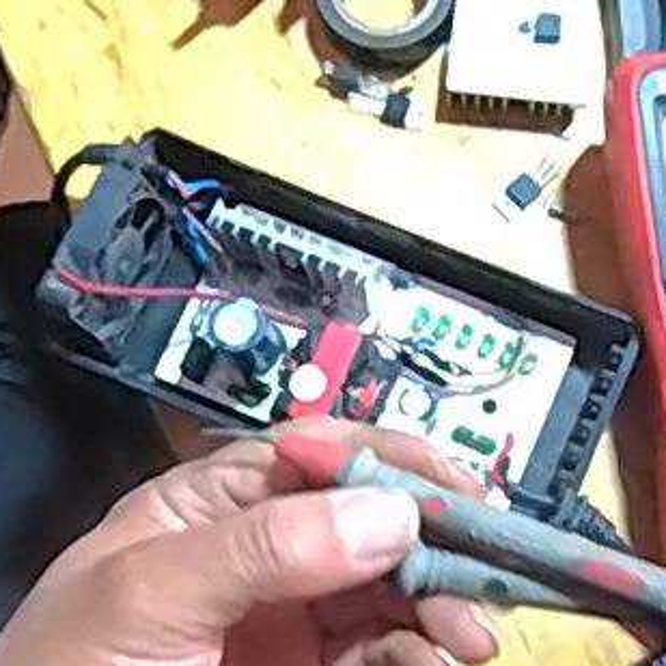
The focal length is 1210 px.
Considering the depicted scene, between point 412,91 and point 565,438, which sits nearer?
point 565,438

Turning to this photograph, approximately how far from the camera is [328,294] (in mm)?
414

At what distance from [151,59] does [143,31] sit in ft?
0.04

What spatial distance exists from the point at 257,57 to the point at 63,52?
2.80 inches

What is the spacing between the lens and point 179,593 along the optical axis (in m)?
0.27

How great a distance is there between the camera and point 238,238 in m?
0.40

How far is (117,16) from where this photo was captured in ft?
1.54

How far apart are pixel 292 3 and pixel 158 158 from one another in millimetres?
88

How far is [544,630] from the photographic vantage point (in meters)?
0.39

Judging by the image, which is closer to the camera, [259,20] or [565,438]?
[565,438]

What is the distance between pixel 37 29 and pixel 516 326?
212mm

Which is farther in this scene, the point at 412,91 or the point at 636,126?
the point at 412,91

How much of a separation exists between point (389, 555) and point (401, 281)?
0.509 feet

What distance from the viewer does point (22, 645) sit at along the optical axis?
287 millimetres

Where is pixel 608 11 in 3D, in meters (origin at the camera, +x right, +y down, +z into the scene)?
(0.100, -0.117, 0.436)

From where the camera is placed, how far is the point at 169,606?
0.27 m

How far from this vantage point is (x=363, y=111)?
0.45 metres

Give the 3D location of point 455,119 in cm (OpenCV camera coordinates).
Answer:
(4.6, -7.8, 44.7)

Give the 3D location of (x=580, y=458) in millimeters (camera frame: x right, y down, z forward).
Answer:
(80, 40, 384)

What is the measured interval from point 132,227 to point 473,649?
0.20 metres

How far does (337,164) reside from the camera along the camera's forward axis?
44.8cm
